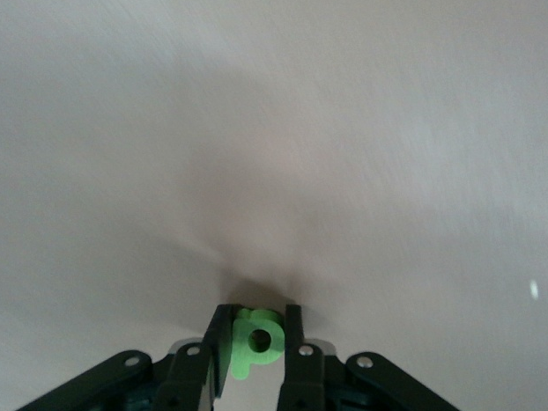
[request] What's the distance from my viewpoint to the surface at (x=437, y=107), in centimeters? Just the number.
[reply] 13.6
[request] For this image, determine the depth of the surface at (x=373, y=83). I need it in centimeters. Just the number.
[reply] 13.5
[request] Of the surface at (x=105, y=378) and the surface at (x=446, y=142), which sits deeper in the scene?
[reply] surface at (x=446, y=142)
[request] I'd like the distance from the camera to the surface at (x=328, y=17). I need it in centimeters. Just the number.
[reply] 13.1
